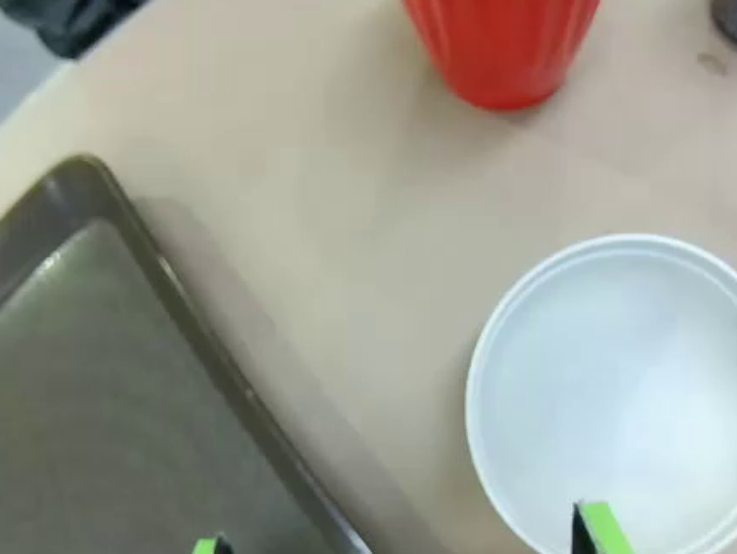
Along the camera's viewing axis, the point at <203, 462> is 9.6 in out.
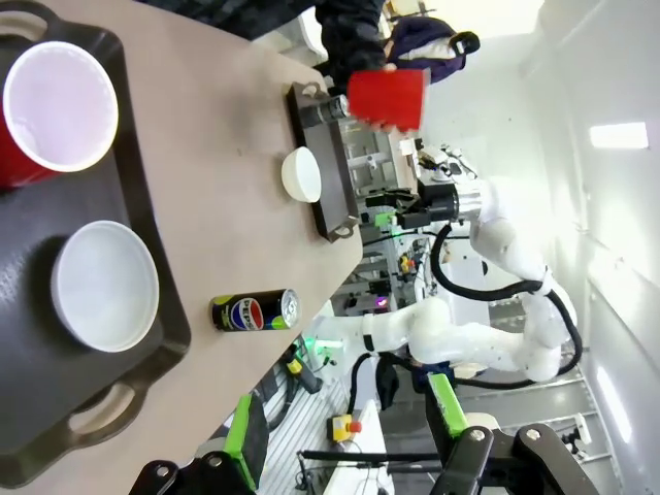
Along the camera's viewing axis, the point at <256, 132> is 30.5 in out.
